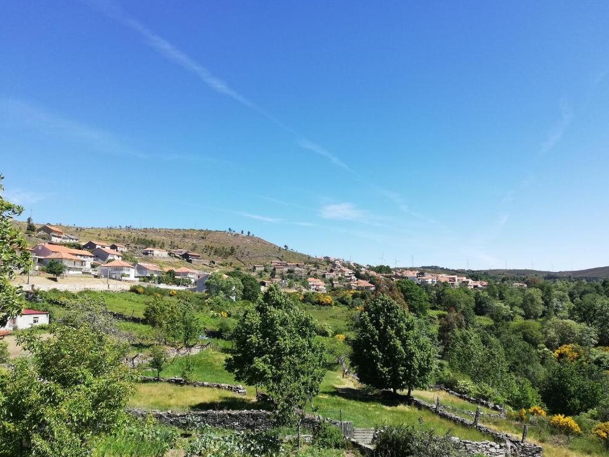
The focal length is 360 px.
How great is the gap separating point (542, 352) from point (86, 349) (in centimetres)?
7796

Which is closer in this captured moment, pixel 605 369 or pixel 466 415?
pixel 466 415

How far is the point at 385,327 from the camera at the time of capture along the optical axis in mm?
33790

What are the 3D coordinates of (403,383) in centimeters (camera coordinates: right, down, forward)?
(878, 1386, 3158)

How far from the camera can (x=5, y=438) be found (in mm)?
10340

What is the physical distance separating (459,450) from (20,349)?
127 ft

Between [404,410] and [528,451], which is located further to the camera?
[404,410]

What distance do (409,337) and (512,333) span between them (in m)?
59.2

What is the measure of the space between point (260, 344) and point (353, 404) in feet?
40.9

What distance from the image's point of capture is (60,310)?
48111mm

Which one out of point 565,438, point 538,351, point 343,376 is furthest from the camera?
point 538,351

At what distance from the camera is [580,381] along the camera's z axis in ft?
131

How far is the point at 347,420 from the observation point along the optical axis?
23.2m

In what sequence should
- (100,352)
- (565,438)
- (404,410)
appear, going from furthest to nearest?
1. (404,410)
2. (565,438)
3. (100,352)

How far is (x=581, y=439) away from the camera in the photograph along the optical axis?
78.9 ft

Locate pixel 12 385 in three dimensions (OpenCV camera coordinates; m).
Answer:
(-8.48, 4.59, 10.36)

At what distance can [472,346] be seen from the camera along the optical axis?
51.7 meters

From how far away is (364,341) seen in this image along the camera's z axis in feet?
112

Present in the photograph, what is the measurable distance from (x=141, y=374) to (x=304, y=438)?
20.2 metres

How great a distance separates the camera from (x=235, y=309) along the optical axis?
245 ft

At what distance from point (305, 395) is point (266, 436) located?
105 inches

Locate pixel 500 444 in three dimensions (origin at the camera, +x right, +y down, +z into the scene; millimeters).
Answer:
(11075, 12239, 20092)

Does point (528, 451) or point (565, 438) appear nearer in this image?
point (528, 451)
